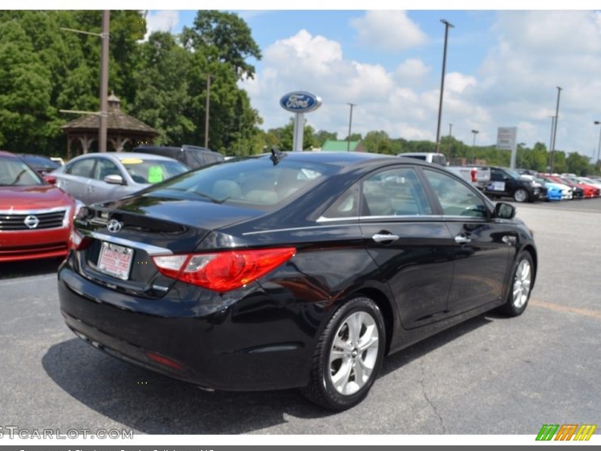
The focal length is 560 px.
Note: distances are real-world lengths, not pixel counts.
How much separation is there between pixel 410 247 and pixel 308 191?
0.87 m

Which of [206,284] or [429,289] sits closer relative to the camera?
[206,284]

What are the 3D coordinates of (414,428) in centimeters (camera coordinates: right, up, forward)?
(66, -117, 323)

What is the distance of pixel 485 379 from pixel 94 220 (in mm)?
2880

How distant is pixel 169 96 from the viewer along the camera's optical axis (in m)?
53.0

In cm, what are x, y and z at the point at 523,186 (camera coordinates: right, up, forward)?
(1128, 198, 2833)

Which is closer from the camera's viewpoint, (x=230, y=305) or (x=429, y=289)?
(x=230, y=305)

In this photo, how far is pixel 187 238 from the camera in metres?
2.92

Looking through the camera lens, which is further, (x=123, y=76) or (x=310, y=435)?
(x=123, y=76)

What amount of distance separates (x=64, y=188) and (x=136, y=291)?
7775 millimetres

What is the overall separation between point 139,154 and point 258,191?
704cm

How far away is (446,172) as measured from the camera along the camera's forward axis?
15.3 ft

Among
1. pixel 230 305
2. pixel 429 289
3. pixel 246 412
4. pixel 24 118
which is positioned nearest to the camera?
pixel 230 305

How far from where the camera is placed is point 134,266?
3.07 meters

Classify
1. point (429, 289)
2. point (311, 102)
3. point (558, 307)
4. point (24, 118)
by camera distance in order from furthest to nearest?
point (24, 118), point (311, 102), point (558, 307), point (429, 289)

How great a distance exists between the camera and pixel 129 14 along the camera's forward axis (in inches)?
2187

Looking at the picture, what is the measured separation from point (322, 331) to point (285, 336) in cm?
26

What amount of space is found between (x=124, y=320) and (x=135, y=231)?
0.49 meters

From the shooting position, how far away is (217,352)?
2.81m

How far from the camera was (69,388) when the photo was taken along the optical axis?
11.7 feet

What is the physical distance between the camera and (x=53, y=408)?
3.27 meters

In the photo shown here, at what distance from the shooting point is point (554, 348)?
4758 millimetres

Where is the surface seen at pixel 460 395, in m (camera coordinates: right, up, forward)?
(1.06, -1.12, 3.72)
